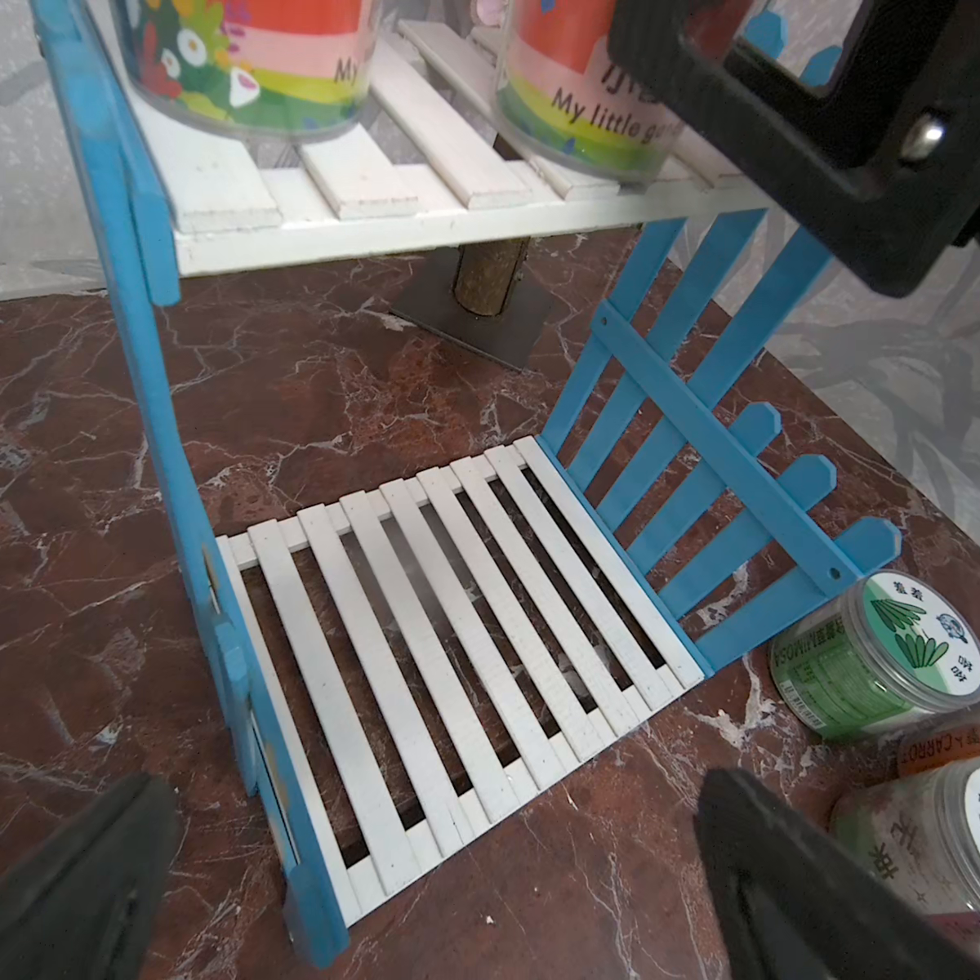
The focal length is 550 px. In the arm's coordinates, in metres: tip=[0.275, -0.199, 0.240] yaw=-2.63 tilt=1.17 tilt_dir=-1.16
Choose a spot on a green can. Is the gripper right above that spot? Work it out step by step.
Green can: pixel (880, 661)
Spot straight below the gripper: (333, 907)
Error right in the picture ≈ 0.308 m
Error up in the picture ≈ 0.111 m
Picture right, in the arm's axes = (cos(yaw), sin(yaw)) = (cos(-2.63), sin(-2.63)) = (-0.872, -0.490)
Picture up, in the arm's axes = (-sin(yaw), cos(yaw)) = (0.490, -0.872)
Move = error right × picture right + error up × picture up = 0.308 × (-0.872, -0.490) + 0.111 × (0.490, -0.872) = (-0.214, -0.248) m
Target = tip + move = (0.275, -0.199) + (-0.214, -0.248) = (0.061, -0.447) m
Distance to move = √((-0.214)² + (-0.248)²) = 0.328 m
Lined up (within 0.02 m)? 0.328 ≥ 0.02, so no
